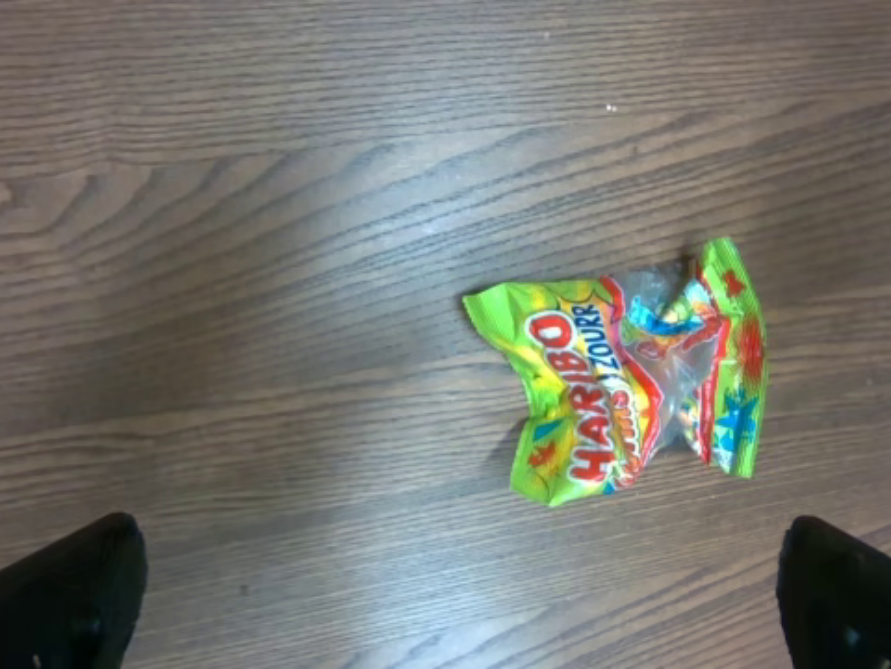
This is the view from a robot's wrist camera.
Input: distance from camera to the colourful snack bag at <633, 344>? (Unit: inches) Round it. Tell me briefly.
Output: Close to 13 inches.
Input: quick check: the colourful snack bag at <633, 344> left or right of the tool tip
Tell me briefly.
Output: Should be right.
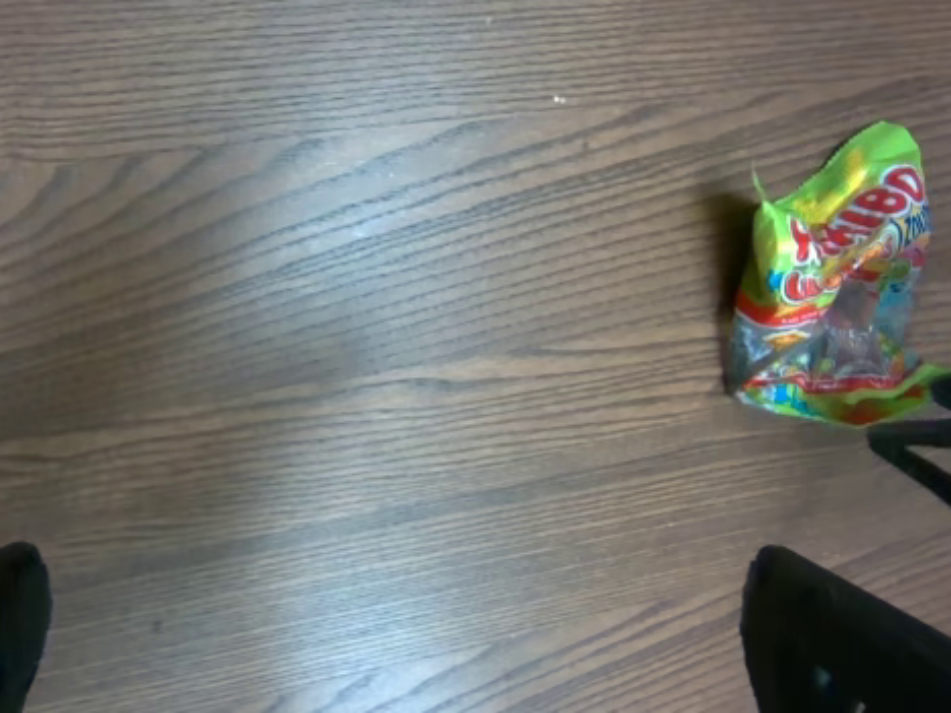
Input: distance from camera to the colourful snack bag at <823, 366>? (Unit: inches) Round it. Tell me briefly.
Output: Close to 15 inches.
Input: quick check: the colourful snack bag at <823, 366> left or right of the tool tip
Tell me briefly.
Output: Should be right.
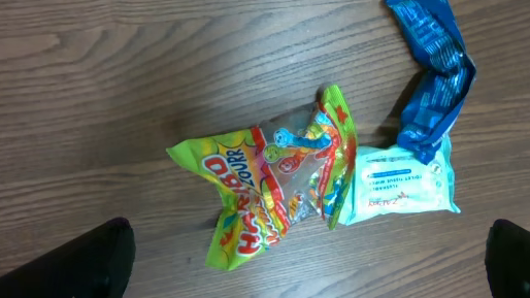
Input: distance from camera to the blue wrapper at <420, 5>? (Unit: inches) Round it. Tell me briefly.
Output: Close to 12 inches.
Input: quick check: the blue wrapper at <420, 5> left or right of the tool tip
Tell me briefly.
Output: Should be right.
